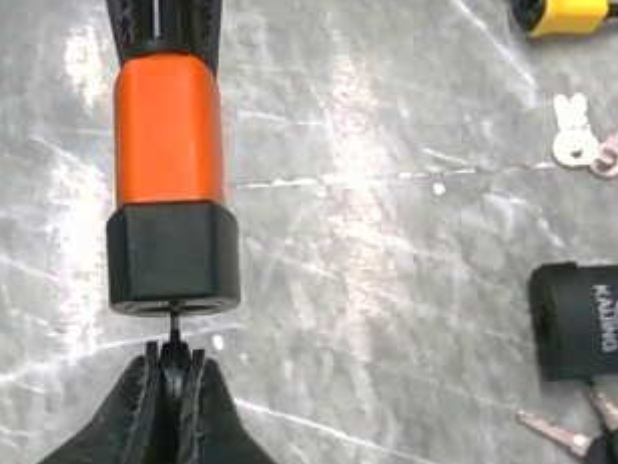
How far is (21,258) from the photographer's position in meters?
0.42

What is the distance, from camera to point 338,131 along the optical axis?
0.44m

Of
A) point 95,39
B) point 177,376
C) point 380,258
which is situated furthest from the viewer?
point 95,39

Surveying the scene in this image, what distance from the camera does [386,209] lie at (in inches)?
16.94

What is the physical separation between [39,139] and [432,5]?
234 millimetres

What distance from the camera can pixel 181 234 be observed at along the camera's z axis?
0.13 m

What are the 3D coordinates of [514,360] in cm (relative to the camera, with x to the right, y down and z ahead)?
(10.2, 6.5, 41.1)

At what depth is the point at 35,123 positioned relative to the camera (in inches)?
17.28

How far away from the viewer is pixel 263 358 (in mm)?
407

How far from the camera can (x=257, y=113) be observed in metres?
0.44

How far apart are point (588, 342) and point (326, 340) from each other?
0.12m

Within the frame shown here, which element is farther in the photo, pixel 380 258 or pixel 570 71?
pixel 570 71

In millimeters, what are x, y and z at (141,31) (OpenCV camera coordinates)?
(-31, -36, 143)

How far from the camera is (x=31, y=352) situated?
40.4 cm

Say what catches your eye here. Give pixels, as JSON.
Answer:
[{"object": "key", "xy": [175, 348]}]

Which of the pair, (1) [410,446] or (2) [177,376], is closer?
(2) [177,376]
